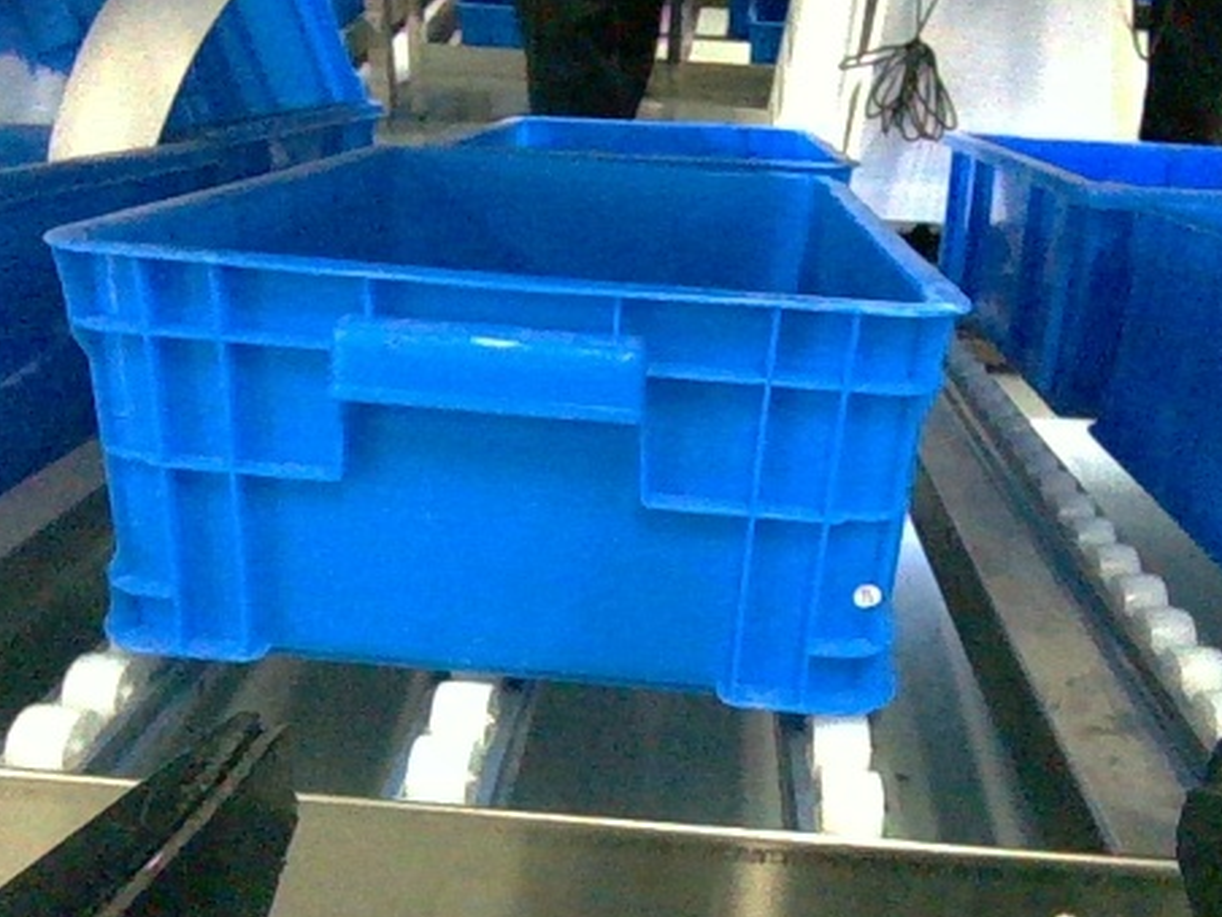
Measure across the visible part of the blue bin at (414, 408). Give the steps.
True span ≈ 29.6 cm
Edges: (96, 379), (915, 454)
Span in the image = √((915 - 96)² + (454 - 379)²) = 822 px
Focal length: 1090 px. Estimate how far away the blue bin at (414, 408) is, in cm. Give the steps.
Distance = focal length × true span / span in the image = 1090 × 29.6 / 822 = 39.3 cm
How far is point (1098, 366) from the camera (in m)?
0.773
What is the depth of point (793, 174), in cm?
75.1
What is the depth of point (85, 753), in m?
0.404
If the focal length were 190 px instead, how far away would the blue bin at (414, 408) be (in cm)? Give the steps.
Distance = focal length × true span / span in the image = 190 × 29.6 / 822 = 6.8 cm
